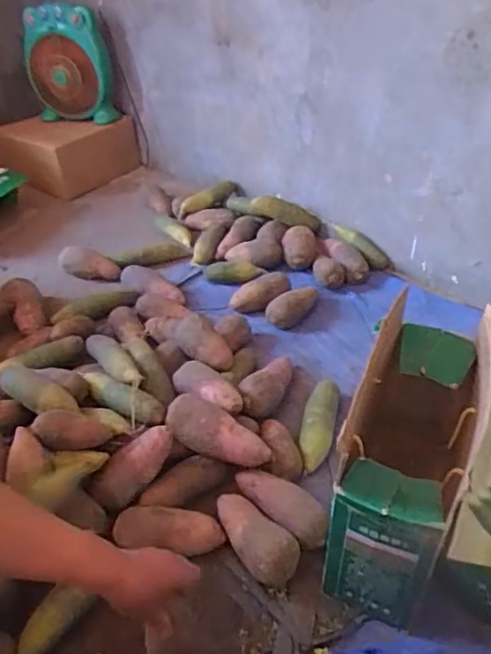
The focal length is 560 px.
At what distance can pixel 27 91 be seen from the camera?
156.2cm

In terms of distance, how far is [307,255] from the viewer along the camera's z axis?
4.648ft

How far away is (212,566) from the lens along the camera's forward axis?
86.4 centimetres

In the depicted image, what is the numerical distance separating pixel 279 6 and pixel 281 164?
38.8 cm

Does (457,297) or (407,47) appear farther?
(457,297)

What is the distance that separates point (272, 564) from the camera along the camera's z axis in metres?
0.811

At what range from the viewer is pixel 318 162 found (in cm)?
142.7

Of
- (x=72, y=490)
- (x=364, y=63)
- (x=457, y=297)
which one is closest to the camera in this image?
(x=72, y=490)

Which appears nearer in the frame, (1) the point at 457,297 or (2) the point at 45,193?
(1) the point at 457,297

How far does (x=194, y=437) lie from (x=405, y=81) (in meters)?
0.878

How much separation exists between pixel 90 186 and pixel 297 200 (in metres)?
0.709

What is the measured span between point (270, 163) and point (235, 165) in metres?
0.119

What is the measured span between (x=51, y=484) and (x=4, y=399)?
212 millimetres

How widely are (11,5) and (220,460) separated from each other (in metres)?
1.295

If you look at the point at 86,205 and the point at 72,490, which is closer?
the point at 72,490

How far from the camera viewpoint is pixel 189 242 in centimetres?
149.7

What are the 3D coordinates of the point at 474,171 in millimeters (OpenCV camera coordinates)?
(505, -344, 1186)

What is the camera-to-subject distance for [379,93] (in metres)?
1.235

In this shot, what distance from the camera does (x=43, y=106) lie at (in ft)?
5.216

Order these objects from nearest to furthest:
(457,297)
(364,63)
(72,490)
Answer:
(72,490) < (364,63) < (457,297)

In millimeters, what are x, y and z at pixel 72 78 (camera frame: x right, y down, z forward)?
(-472, -680, 1505)

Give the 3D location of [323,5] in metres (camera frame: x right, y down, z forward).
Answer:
(0.171, -0.711, 1.182)

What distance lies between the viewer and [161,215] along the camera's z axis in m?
1.552
